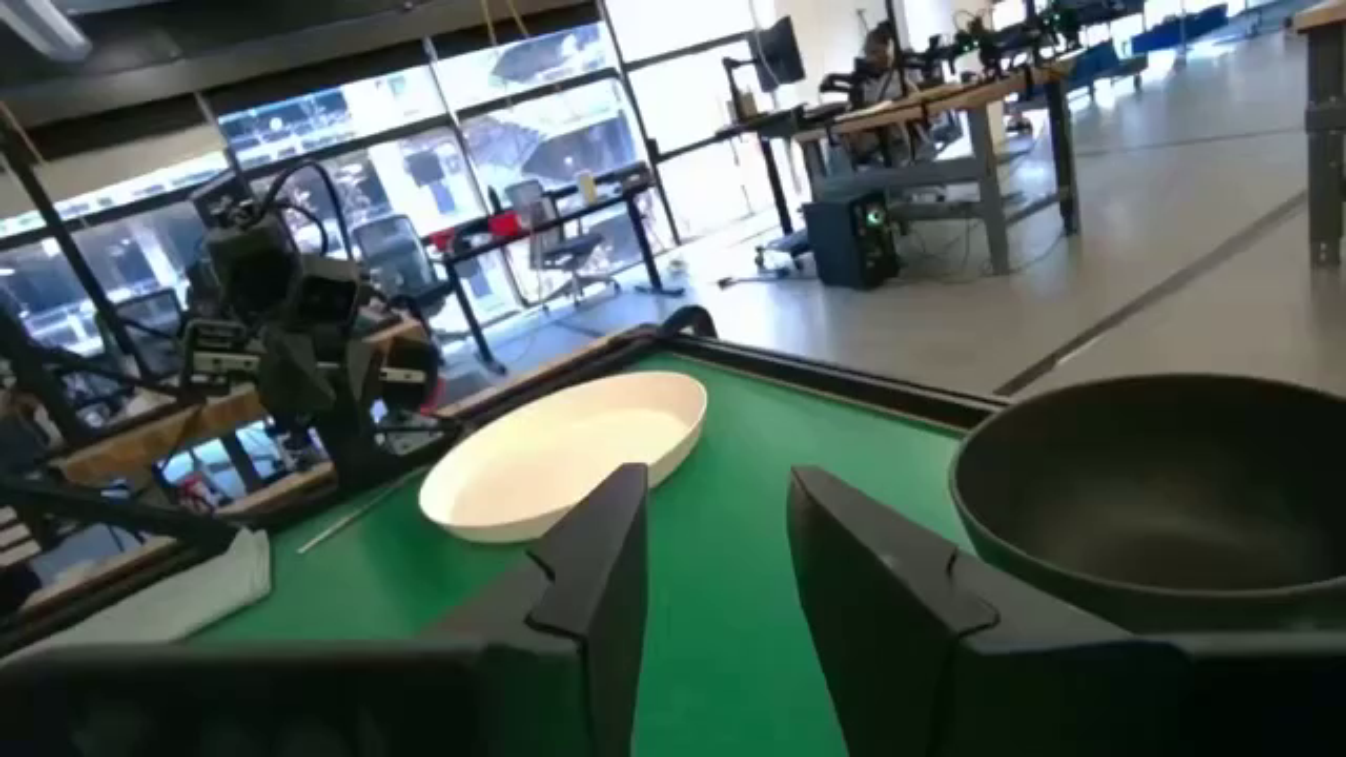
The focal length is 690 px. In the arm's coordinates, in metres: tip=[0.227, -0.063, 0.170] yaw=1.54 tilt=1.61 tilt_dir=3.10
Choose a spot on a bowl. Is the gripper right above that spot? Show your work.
Bowl: pixel (1145, 495)
Spot straight below the gripper: below the image
Gap right in the image ≈ 0.166 m
Gap up in the image ≈ 0.176 m
Image right, in the arm's axes = (cos(yaw), sin(yaw)) = (cos(1.54), sin(1.54)) = (0.031, 1.000)
Image up, in the arm's axes = (-sin(yaw), cos(yaw)) = (-1.000, 0.031)
Move = gap right × image right + gap up × image up = 0.166 × (0.031, 1.000) + 0.176 × (-1.000, 0.031) = (-0.171, 0.171) m
Target = tip + move = (0.227, -0.063) + (-0.171, 0.171) = (0.056, 0.108) m
Length of the move = √((-0.171)² + 0.171²) = 0.242 m
Lined up (within 0.02 m)? 0.242 ≥ 0.02, so no
